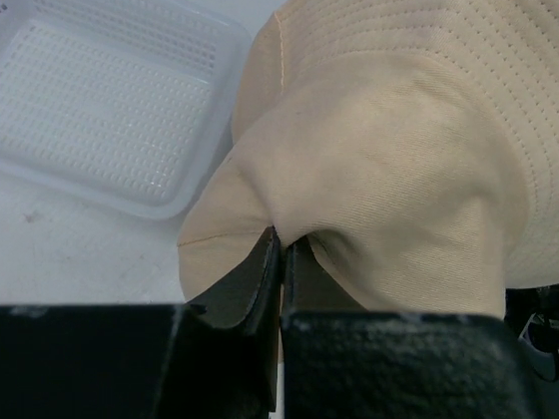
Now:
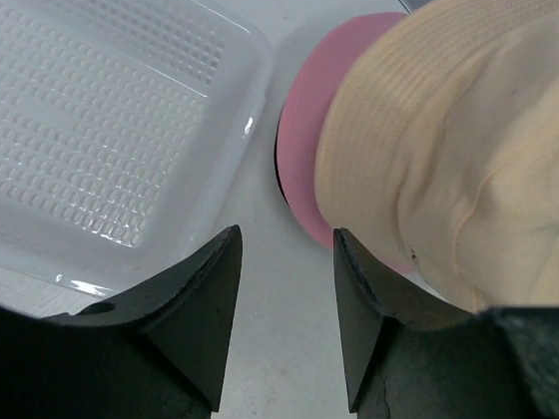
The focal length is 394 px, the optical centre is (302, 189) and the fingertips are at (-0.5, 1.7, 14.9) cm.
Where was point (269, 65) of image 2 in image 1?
[246, 48]
